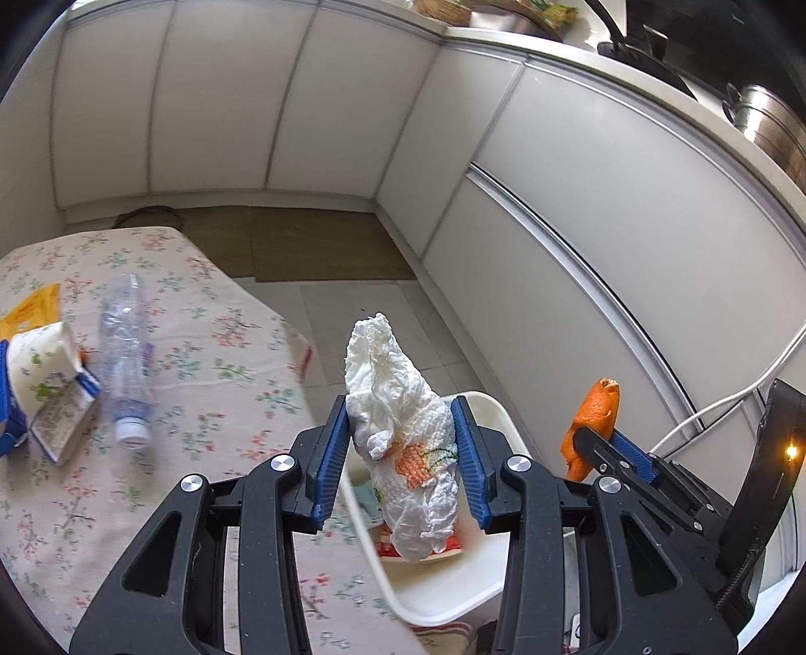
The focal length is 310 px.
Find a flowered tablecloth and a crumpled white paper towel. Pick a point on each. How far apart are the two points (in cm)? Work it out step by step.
Flowered tablecloth: at (212, 353), depth ≈ 27.5 cm
Crumpled white paper towel: at (403, 429), depth ≈ 10.1 cm
Gap in the image plane ≈ 19.6 cm
Depth gap = 27.5 − 10.1 = 17.4 cm
Straight-line distance = √(gap in the image plane² + depth gap²) = √(19.6² + 17.4²) = 26.2 cm
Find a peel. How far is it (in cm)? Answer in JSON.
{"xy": [597, 405], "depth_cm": 17.5}
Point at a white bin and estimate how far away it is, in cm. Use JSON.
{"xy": [449, 595], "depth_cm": 27.6}
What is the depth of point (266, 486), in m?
0.065
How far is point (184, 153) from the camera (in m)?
0.623
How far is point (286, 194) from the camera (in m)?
0.916
